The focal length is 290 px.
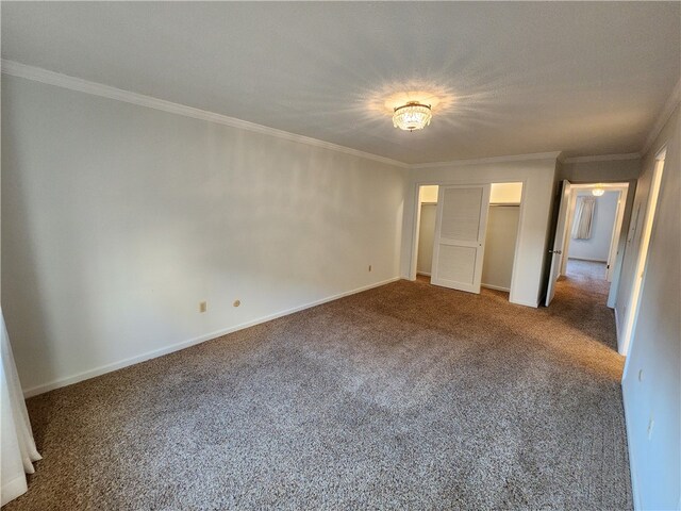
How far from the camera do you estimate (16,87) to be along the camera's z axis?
6.34ft

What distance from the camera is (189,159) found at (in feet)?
9.06

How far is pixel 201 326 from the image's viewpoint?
3.05 m

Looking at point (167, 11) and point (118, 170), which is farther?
point (118, 170)

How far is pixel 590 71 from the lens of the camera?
5.90 feet

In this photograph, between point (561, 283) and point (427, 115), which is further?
point (561, 283)

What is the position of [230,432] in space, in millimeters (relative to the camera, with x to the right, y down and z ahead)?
(-705, 1134, 1862)

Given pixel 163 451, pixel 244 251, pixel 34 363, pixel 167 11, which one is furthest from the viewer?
pixel 244 251

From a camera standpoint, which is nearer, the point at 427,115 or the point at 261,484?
the point at 261,484

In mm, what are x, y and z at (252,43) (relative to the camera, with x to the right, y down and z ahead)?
(-489, -1183, 1622)

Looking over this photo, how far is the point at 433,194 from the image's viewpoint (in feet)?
20.3

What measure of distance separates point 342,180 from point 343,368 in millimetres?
2712

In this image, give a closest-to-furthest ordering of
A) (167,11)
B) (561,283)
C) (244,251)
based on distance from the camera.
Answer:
1. (167,11)
2. (244,251)
3. (561,283)

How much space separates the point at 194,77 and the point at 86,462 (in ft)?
8.16

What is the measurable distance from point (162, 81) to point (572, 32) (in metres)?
2.56

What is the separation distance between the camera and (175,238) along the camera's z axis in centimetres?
275

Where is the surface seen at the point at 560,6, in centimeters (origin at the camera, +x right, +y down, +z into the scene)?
(95, -107, 125)

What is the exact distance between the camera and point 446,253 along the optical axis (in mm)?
5367

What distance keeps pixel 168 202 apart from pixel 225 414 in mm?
1886

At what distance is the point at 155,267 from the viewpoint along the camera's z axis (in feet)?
8.76

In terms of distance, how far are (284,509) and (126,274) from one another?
7.21 feet

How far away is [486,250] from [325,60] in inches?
188

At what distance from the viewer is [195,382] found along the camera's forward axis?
93.3 inches
